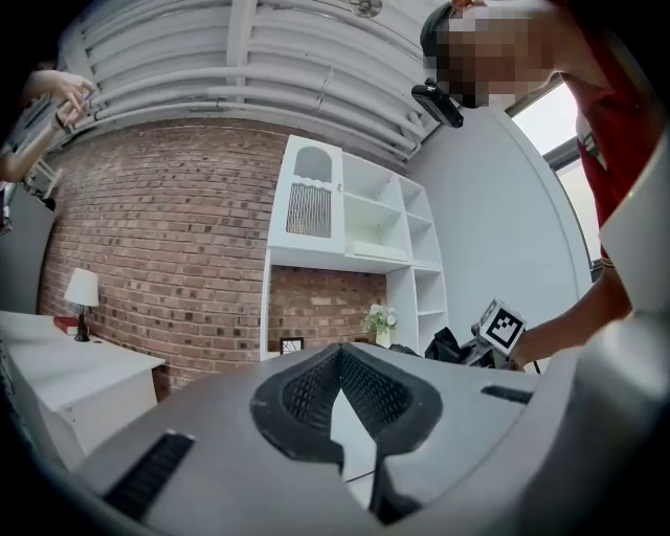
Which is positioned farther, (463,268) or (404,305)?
(463,268)

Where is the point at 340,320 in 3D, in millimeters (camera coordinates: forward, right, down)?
(905, 26, 319)

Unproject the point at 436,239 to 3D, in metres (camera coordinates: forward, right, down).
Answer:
(0.965, 0.678, -0.189)

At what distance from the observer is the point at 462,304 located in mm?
1007

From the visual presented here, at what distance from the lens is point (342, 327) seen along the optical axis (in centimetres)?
90.1

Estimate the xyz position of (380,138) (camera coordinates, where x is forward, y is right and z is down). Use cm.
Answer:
(127.7, 43.5, -126.5)

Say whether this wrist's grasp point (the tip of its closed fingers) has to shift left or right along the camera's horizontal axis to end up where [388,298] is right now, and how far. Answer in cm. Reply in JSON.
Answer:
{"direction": "right", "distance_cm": 32.0}

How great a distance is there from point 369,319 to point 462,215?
114.3 centimetres

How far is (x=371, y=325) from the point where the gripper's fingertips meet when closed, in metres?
0.672

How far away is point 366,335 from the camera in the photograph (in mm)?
945

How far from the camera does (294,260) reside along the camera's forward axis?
71.0 centimetres

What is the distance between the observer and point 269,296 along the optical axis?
0.789m

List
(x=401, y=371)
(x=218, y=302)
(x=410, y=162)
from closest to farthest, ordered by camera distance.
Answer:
1. (x=401, y=371)
2. (x=218, y=302)
3. (x=410, y=162)

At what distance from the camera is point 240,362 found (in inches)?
25.79

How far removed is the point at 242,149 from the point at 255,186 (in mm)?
398

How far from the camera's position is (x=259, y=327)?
734mm

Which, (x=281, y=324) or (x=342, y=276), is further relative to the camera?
(x=342, y=276)

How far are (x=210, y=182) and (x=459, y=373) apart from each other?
126.5cm

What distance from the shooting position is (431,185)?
4.357ft

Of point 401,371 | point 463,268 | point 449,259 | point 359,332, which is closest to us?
point 401,371

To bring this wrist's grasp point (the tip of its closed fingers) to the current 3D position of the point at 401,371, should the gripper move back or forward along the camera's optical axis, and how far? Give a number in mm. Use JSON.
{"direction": "back", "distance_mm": 46}

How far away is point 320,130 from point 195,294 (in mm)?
1633

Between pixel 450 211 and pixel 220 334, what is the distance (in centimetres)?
183.4

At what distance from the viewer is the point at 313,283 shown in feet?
2.933

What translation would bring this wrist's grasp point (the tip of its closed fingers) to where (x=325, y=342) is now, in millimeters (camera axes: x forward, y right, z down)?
(729, -71, 375)

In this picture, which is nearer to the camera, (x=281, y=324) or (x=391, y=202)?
(x=281, y=324)

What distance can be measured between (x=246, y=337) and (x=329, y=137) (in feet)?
5.707
